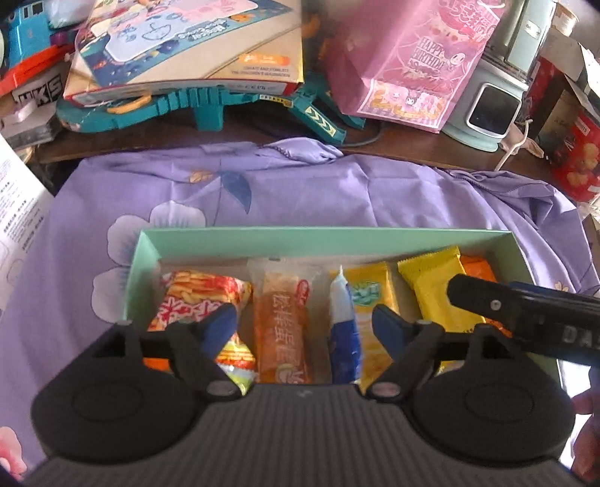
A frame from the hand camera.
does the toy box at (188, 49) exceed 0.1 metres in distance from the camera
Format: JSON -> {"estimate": true}
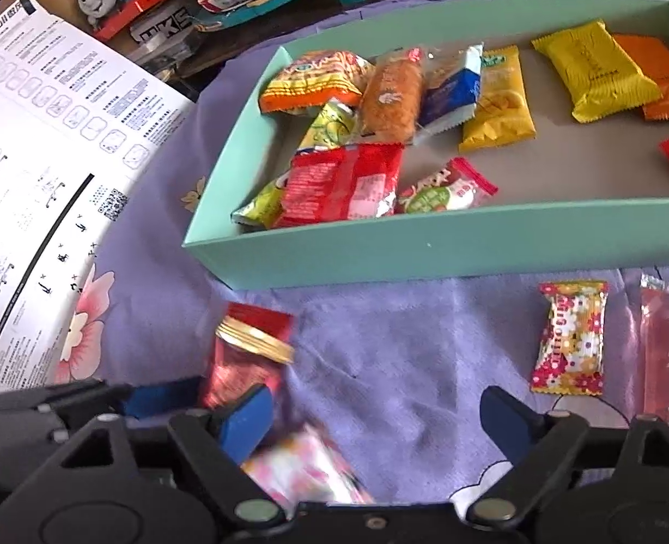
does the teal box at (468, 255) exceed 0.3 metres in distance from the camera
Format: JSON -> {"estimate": false}
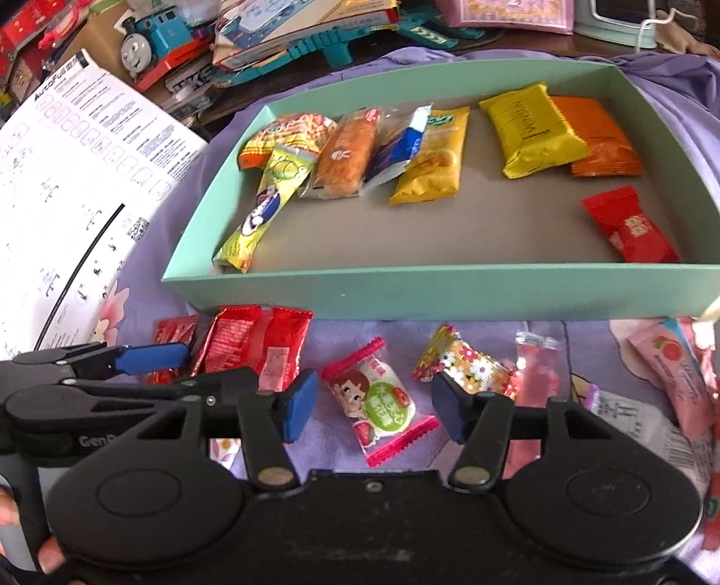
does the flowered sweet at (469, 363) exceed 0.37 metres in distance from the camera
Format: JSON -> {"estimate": false}
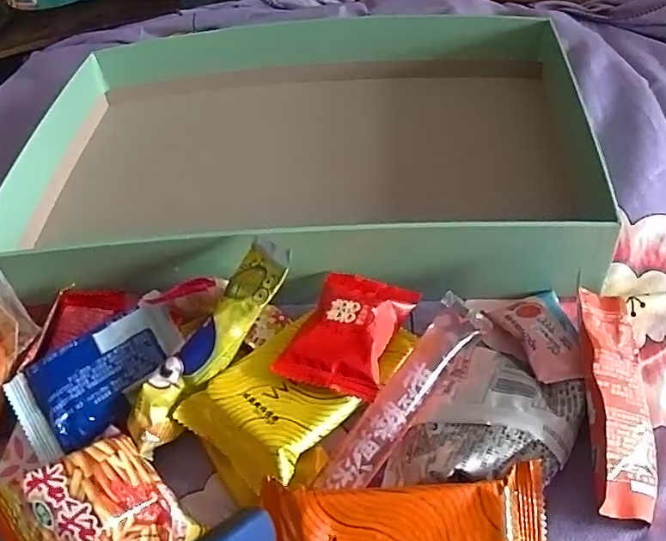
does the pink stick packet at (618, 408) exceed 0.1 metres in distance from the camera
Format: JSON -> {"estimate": true}
